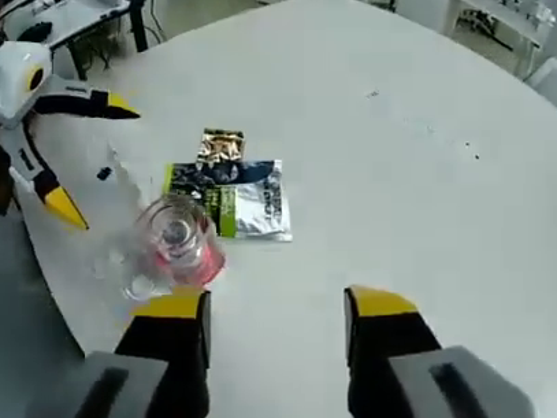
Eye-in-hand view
(1) What's the depth to the point at (309, 130)? Tell me briefly.
Solution: The depth at the point at (309, 130) is 42.4 cm.
(2) What's the depth to the point at (184, 7)? Tell me briefly.
Solution: The depth at the point at (184, 7) is 245.7 cm.
(3) What's the depth to the point at (182, 140)? Tell me briefly.
Solution: The depth at the point at (182, 140) is 40.2 cm.
(4) What's the depth to the point at (89, 276)? Tell me briefly.
Solution: The depth at the point at (89, 276) is 28.0 cm.
(5) What's the depth to the point at (93, 288)? Tell me briefly.
Solution: The depth at the point at (93, 288) is 27.3 cm.
